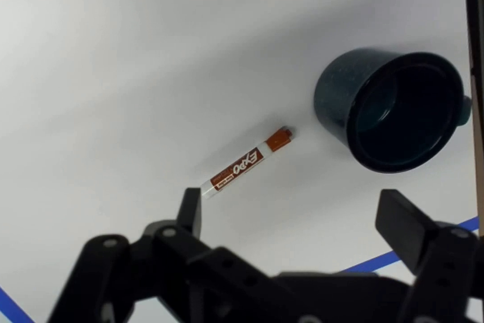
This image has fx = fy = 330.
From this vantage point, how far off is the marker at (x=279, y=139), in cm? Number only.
35.6

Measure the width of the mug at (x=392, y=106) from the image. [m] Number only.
0.125

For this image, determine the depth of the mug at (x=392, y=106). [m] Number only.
0.345

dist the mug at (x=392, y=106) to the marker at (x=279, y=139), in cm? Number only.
12.2

